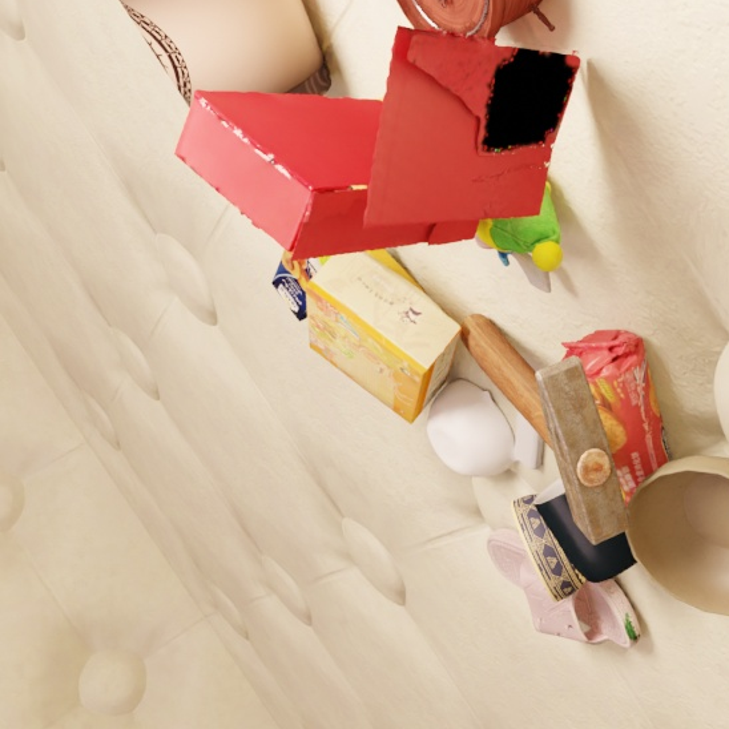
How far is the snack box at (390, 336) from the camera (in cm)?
124.9
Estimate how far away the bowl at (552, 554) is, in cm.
124.9
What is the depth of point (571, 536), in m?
1.135
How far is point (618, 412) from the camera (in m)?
1.016
